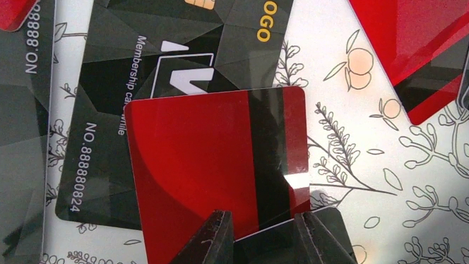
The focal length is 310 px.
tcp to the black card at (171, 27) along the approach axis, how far 1.7 cm
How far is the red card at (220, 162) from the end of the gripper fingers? 2.5 cm
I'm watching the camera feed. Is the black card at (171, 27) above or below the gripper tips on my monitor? above
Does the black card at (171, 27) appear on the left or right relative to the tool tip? left
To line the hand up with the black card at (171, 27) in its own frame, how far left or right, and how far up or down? left 2.7 cm, up 5.8 cm
